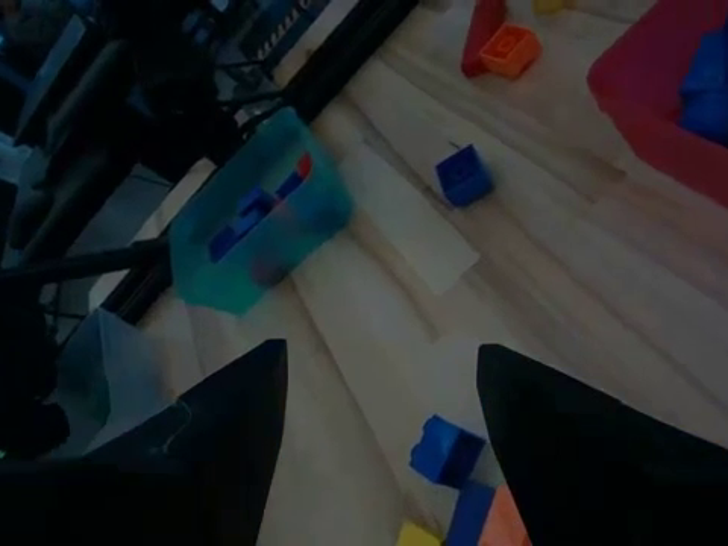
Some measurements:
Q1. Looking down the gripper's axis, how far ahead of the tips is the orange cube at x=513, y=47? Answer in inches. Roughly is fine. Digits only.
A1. 13

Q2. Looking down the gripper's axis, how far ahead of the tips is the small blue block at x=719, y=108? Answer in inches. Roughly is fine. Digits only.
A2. 7

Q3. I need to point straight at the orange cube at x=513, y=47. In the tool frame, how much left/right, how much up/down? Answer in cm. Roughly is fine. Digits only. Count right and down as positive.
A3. 12, -9

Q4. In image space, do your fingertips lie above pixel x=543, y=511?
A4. yes

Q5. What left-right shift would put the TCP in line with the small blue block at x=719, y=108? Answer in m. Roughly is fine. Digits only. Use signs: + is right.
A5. 0.18

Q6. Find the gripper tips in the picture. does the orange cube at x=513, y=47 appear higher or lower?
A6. higher

